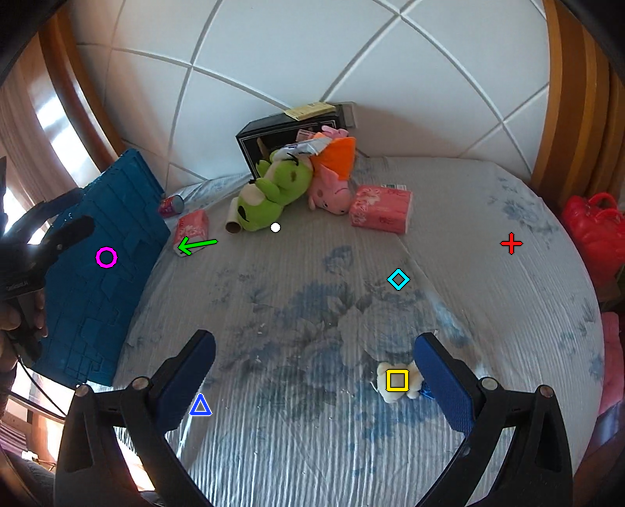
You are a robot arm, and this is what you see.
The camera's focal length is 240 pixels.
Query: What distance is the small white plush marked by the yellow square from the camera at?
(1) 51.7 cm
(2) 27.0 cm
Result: (2)
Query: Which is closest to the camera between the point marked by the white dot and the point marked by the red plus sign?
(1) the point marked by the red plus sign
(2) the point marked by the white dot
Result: (1)
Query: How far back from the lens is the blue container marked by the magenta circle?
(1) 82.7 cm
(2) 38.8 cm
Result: (2)
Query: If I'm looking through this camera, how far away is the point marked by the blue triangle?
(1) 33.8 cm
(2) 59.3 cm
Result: (1)
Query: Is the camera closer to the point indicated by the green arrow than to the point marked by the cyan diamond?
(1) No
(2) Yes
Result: (1)
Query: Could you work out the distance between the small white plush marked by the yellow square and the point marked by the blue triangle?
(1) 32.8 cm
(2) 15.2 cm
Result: (1)
